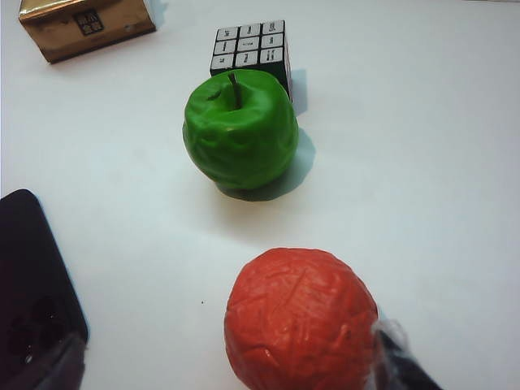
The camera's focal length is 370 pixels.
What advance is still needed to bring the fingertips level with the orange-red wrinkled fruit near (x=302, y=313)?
The orange-red wrinkled fruit near (x=302, y=313): 4.0 centimeters.
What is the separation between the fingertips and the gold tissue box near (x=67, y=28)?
Distance is 44.6 centimeters.
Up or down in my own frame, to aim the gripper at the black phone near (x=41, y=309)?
You'd move down.
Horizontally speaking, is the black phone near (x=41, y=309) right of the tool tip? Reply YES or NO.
NO.
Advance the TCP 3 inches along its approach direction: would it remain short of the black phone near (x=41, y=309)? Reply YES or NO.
YES.
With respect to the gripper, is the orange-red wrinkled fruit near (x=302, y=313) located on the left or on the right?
The orange-red wrinkled fruit near (x=302, y=313)? right.
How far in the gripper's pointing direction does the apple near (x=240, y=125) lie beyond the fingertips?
The apple near (x=240, y=125): 15.0 centimeters.
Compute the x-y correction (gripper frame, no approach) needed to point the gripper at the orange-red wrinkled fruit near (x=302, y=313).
Shift 2.3 centimeters right and 3.6 centimeters down.
